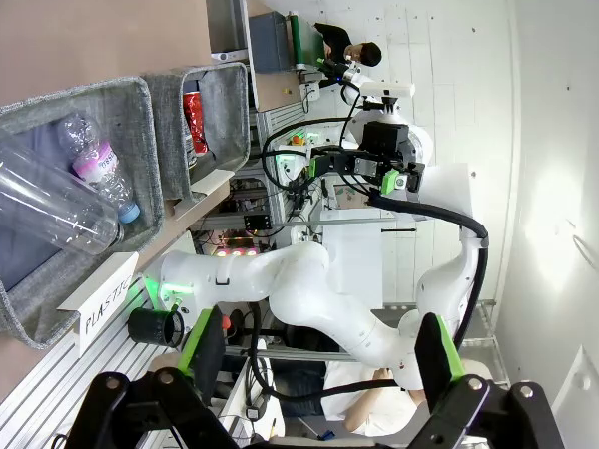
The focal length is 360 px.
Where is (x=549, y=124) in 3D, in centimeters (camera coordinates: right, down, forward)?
(241.2, -98.0, 281.9)

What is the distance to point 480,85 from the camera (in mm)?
3327

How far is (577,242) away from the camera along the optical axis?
2472 mm

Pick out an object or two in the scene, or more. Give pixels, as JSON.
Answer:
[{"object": "red can", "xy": [194, 122]}]

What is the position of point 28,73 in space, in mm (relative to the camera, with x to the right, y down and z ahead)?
(-332, -188, 327)

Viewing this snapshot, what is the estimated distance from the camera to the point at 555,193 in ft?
9.281

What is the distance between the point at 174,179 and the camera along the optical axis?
0.559 metres

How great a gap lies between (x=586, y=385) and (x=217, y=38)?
443.1 centimetres

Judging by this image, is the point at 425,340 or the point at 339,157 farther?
the point at 339,157

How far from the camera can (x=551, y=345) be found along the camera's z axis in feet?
9.263

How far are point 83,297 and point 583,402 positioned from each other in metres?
3.472

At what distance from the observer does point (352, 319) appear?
70.4 cm

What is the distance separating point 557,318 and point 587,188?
1291 millimetres

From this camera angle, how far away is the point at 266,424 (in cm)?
113.7

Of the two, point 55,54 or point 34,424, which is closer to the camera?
point 55,54

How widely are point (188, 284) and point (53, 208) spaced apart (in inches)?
18.08

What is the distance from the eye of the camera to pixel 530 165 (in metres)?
3.266
